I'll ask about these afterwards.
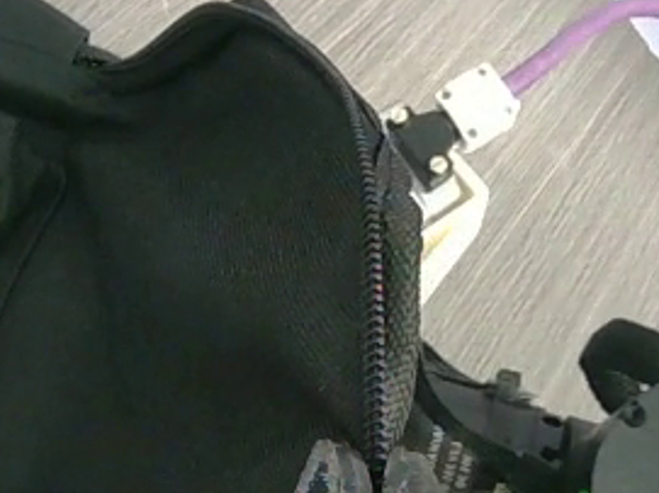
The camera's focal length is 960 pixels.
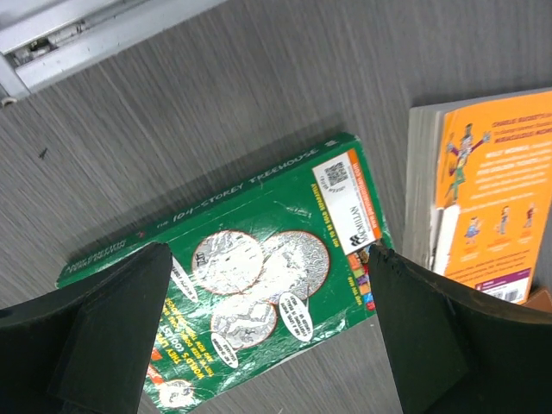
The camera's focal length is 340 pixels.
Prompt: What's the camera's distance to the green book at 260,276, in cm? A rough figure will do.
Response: 22 centimetres.

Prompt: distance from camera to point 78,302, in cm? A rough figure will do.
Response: 8 centimetres.

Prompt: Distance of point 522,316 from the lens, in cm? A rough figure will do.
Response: 7 centimetres.

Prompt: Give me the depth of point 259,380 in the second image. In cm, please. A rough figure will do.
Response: 29 centimetres.

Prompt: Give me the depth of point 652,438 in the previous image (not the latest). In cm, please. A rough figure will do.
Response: 20 centimetres.

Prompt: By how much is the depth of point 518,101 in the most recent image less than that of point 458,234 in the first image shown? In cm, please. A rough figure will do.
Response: 7 centimetres.

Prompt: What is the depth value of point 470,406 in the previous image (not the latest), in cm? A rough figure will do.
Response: 27 centimetres.

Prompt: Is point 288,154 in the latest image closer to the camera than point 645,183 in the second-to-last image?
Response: Yes.

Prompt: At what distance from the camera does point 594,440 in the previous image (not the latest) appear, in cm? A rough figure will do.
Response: 20 centimetres.

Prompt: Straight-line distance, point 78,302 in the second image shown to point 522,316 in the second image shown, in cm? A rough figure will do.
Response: 10 centimetres.

